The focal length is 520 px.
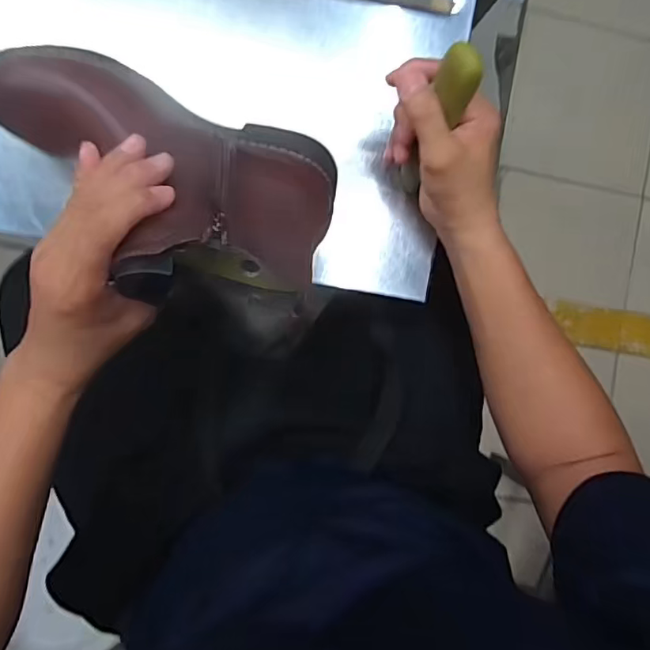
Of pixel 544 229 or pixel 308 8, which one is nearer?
pixel 308 8

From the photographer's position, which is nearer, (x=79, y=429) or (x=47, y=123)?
(x=47, y=123)

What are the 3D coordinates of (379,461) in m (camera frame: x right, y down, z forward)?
(0.051, 0.122, 0.494)

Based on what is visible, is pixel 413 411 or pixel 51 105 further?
pixel 413 411

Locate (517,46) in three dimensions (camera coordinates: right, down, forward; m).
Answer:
(0.465, -0.671, 1.175)

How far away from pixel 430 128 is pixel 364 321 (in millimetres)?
217

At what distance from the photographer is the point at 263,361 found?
51.5cm

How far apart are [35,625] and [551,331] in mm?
928

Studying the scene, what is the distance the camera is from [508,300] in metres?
0.41

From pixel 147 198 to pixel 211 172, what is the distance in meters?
0.06

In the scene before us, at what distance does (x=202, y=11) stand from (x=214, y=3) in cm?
1.3

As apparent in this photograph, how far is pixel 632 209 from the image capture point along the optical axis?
1.23 m

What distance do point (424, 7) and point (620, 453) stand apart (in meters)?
0.41

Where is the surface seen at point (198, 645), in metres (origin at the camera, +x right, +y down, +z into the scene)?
(-0.074, 0.189, 0.341)

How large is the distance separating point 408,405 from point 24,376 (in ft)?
1.03

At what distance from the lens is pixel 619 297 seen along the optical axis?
4.231 feet

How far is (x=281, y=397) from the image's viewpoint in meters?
0.52

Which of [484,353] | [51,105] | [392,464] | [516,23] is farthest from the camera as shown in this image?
[516,23]

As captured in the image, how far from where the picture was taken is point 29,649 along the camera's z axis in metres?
0.90

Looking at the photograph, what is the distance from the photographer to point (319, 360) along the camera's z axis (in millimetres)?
520

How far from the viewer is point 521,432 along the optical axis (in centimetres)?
42.8

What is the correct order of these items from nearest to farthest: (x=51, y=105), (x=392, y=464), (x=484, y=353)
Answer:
(x=51, y=105) < (x=484, y=353) < (x=392, y=464)

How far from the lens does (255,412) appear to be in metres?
0.51
